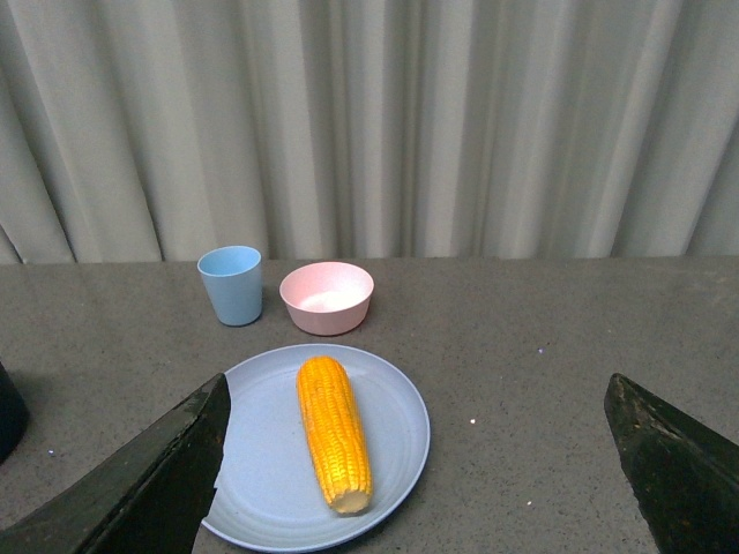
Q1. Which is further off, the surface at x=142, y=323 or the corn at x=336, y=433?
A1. the surface at x=142, y=323

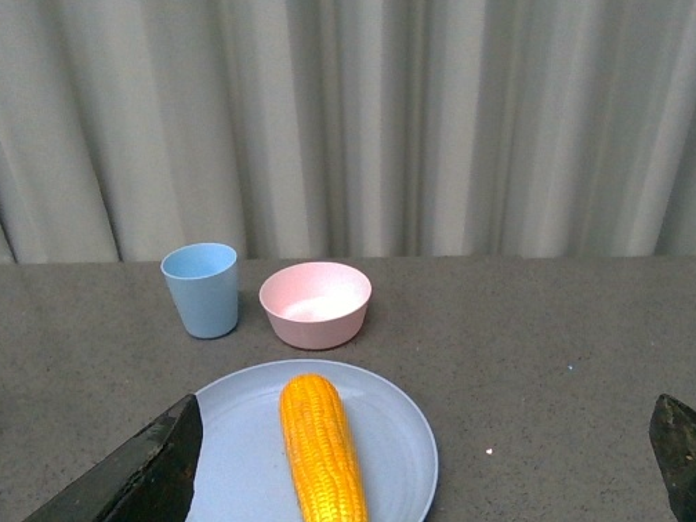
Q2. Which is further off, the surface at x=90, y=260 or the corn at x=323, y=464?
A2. the surface at x=90, y=260

